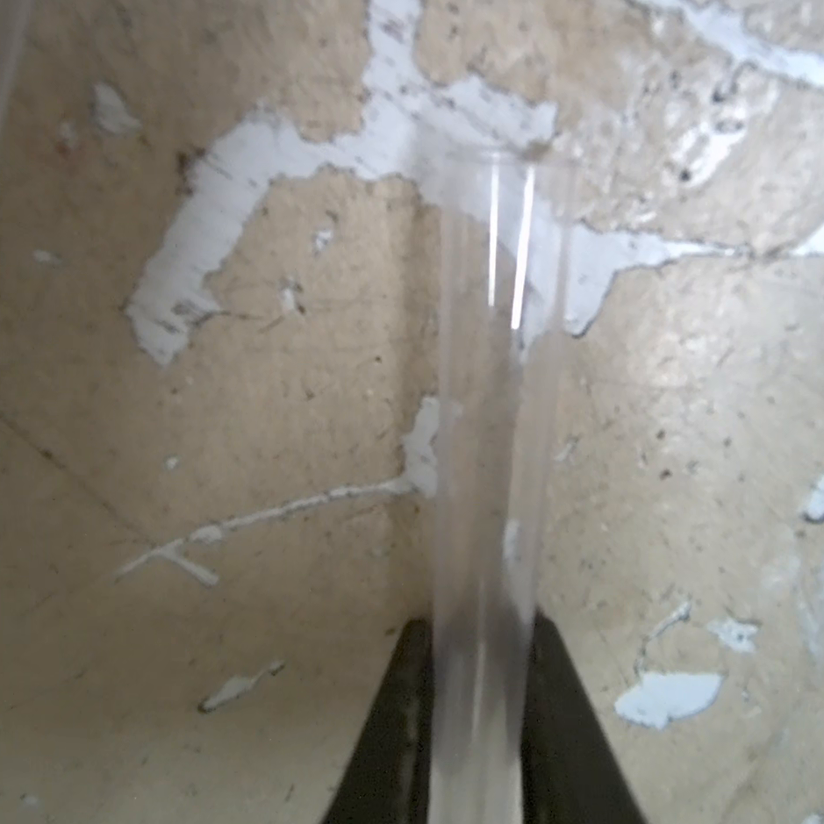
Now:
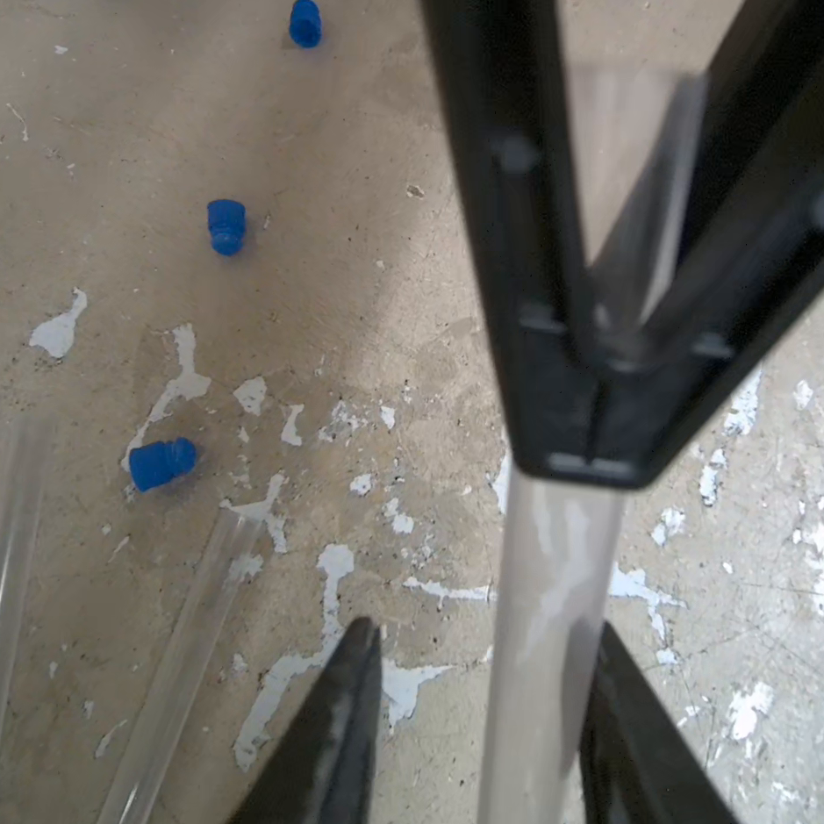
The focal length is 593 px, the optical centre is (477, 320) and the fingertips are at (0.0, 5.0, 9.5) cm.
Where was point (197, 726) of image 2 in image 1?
[20, 247]
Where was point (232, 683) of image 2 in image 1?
[98, 160]
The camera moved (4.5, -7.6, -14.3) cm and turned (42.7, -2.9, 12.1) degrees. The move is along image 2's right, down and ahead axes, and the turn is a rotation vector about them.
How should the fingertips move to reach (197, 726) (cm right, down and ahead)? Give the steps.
In image 1: (20, 247)
Lens distortion: small
Corrected for the turn = (20, 247) rotated by (-42.7, 2.9, -12.1) degrees = (-10, 872)
Shift in x = -10 - 197 = -207 px
Pixels from centre = -10 - 477 = -487 px
Depth = (focal length * move right - pixels from centre * move ahead) / shift = (593 * 4.5 - (-487) * (-14.3)) / (-207) = (2668.5 - 6964.1) / (-207) = -4295.6 / (-207) = 20.8 cm
Right of the camera: about -9.8 cm
Down from the camera: about 13.4 cm
Offset = (right, down, depth) - fingertips = (-9.8, 13.4, 20.8) - (0.0, 5.0, 9.5) = (-9.8, 8.4, 11.3) cm
Would closing now pinch that exact spot? no
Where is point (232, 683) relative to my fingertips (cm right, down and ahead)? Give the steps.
In image 1: (98, 160)
Lens distortion: small
Corrected for the turn = (98, 160) rotated by (-42.7, 2.9, -12.1) degrees = (114, 721)
Shift in x = 114 - 232 = -118 px
Pixels from centre = 114 - 477 = -363 px
Depth = (focal length * move right - pixels from centre * move ahead) / shift = (593 * 4.5 - (-363) * (-14.3)) / (-118) = (2668.5 - 5190.9) / (-118) = -2522.4 / (-118) = 21.4 cm
Right of the camera: about -8.9 cm
Down from the camera: about 12.3 cm
Offset = (right, down, depth) - fingertips = (-8.9, 12.3, 21.4) - (0.0, 5.0, 9.5) = (-8.9, 7.3, 11.9) cm
Would closing now pinch that exact spot? no
